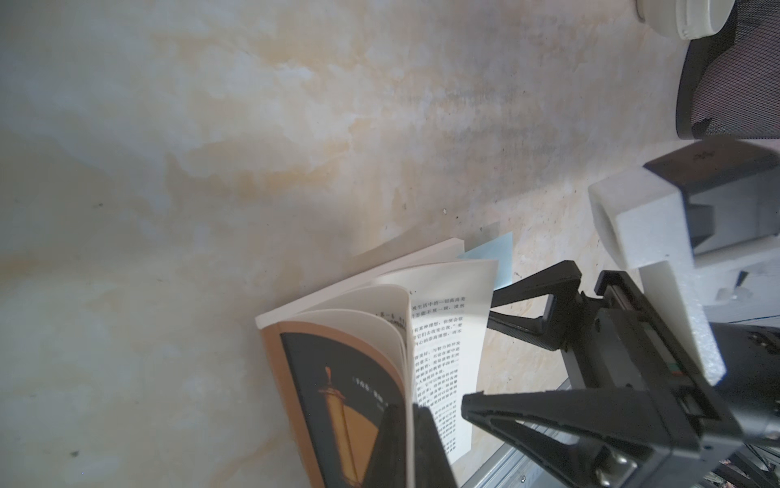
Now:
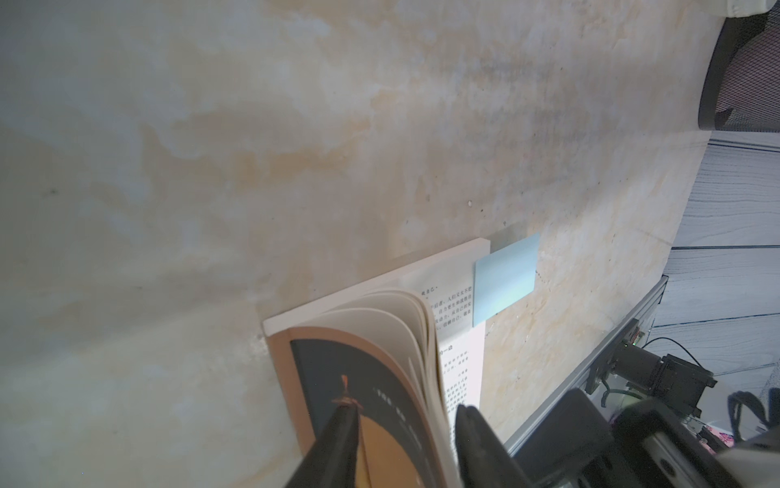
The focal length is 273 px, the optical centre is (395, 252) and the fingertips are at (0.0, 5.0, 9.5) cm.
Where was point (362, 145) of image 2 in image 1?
[343, 163]
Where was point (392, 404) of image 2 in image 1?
[374, 393]
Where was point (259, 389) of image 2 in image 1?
[257, 374]
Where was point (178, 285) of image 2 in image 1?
[190, 279]
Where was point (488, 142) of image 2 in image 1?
[458, 157]
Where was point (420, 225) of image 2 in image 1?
[399, 230]
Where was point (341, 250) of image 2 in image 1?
[327, 251]
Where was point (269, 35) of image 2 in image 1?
[263, 81]
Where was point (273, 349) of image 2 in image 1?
[266, 340]
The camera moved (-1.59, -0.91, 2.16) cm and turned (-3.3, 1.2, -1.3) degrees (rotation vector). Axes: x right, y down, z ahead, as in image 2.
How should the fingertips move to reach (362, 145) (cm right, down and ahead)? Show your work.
In image 1: (343, 163)
Lens distortion: small
Without the rotation = (343, 163) rotated by (3.3, -1.2, 1.3) degrees = (338, 144)
Disparity in x = 338 - 362 = -24 px
Pixels from centre = 338 - 395 = -57 px
Depth = (focal length * move right - pixels from centre * move ahead) / disparity = (273 * (-1.59) - (-57) * 2.16) / (-24) = (-434.07 - (-123.12)) / (-24) = -310.95 / (-24) = 13.0 cm
Right of the camera ≈ -1.5 cm
Down from the camera ≈ -4.8 cm
Offset = (right, down, depth) - fingertips = (-1.5, -4.8, 13.0) - (0.0, 5.0, 9.5) = (-1.5, -9.8, 3.5) cm
Between the fingers? no
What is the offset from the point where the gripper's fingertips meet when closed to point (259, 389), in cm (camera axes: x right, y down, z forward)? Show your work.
In image 1: (257, 374)
Lens distortion: small
Without the rotation = (257, 374) rotated by (3.3, -1.2, 1.3) degrees = (251, 354)
Disparity in y = 354 - 389 = -35 px
Pixels from centre = 354 - 252 = 102 px
Depth = (focal length * move down - pixels from centre * move ahead) / disparity = (273 * (-0.91) - 102 * 2.16) / (-35) = (-248.43 - 220.32) / (-35) = -468.75 / (-35) = 13.4 cm
Right of the camera ≈ -6.7 cm
Down from the camera ≈ 6.3 cm
Offset = (right, down, depth) - fingertips = (-6.7, 6.3, 13.4) - (0.0, 5.0, 9.5) = (-6.7, 1.3, 3.9) cm
Between the fingers? no
